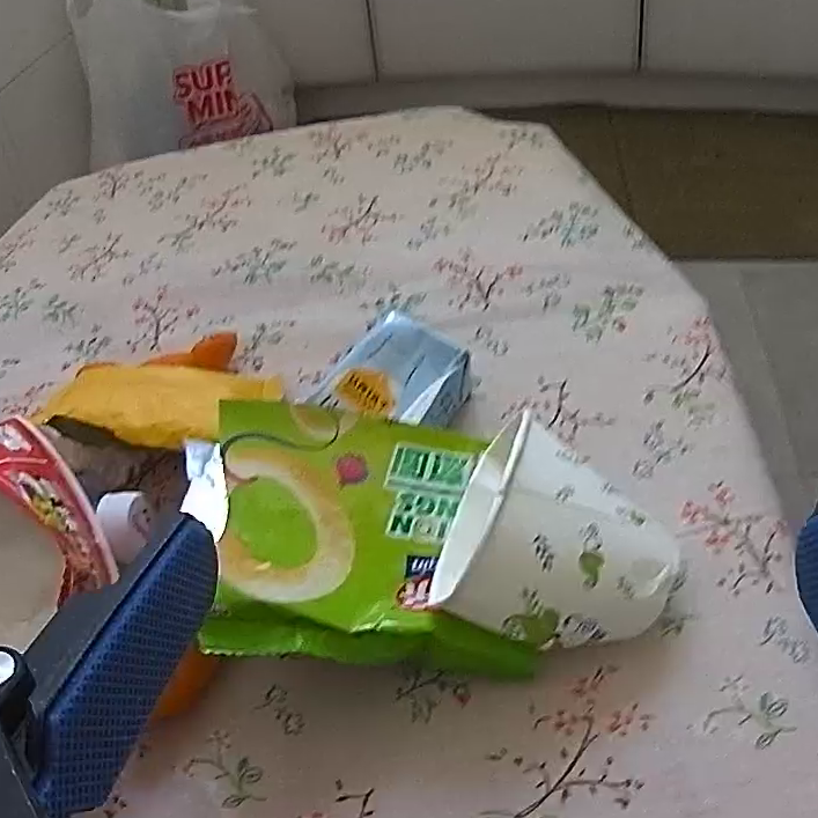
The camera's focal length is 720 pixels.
Which way should the gripper drift, left or right, to bump into the white paper cup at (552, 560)?
A) right
B) left
A) right
Gust hitting the white paper cup on its centre-facing side: would it move left or right in the photo?
A) left
B) right
B) right
